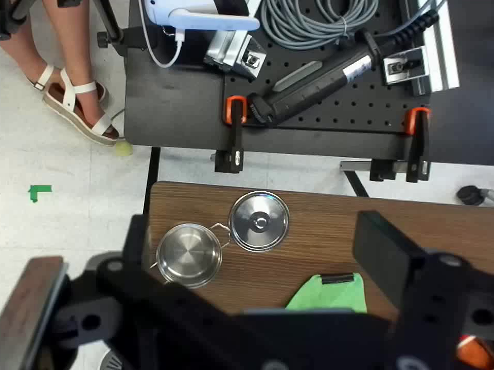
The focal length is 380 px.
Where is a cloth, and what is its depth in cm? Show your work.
Location: (333, 291)
Edges: (298, 290), (364, 293)
Size in the image = √((364 − 298)² + (293 − 290)²) = 66 px
Physical size ≈ 10.4 cm
Distance = focal length × physical size / size in the image = 380 × 10.4 / 66 = 59.9 cm
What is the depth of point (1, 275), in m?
1.344
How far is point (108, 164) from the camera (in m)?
1.325
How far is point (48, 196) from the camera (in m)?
1.326
